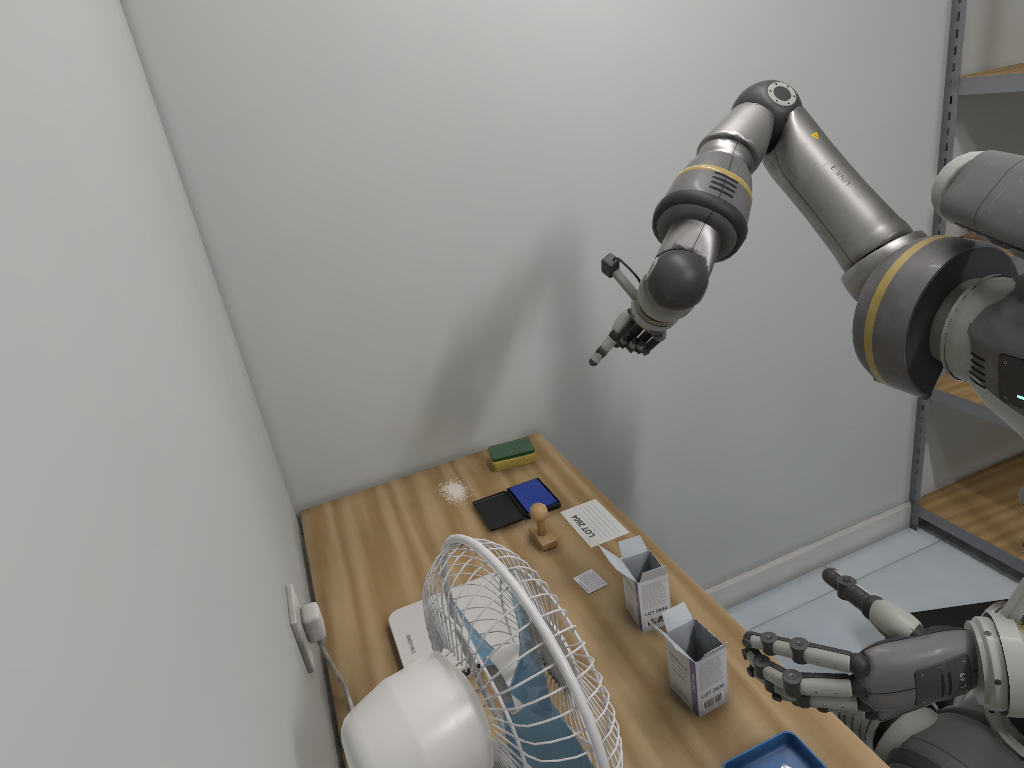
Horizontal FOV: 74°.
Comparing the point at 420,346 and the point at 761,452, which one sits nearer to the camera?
the point at 420,346

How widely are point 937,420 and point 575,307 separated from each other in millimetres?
1374

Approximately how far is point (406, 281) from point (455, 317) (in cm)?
13.2

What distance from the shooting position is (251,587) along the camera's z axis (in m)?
0.633

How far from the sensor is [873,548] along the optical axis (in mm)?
2169

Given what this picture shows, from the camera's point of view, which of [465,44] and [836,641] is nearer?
[465,44]

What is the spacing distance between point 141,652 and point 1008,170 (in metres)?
0.823

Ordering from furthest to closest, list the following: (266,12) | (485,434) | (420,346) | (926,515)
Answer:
(926,515)
(485,434)
(420,346)
(266,12)

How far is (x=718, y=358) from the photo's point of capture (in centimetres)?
172.9

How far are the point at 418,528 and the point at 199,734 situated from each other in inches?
37.71

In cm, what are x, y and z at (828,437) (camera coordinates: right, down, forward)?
(92.6, 15.7, 197.3)

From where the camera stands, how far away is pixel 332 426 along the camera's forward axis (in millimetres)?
1410

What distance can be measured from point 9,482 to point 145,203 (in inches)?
22.15

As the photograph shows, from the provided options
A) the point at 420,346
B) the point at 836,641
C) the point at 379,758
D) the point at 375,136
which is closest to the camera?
the point at 379,758

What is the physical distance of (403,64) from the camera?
1.239 metres

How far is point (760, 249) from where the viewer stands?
1668mm

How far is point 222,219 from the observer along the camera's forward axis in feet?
3.974

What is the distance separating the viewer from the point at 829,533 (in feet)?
6.936

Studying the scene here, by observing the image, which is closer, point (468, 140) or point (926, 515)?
point (468, 140)

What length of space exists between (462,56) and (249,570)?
1024 millimetres

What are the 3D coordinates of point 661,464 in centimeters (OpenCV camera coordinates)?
(39.3, 21.2, 177.2)

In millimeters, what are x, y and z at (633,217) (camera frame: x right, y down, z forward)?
(272, -373, 1511)

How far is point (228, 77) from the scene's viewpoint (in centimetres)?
114.6
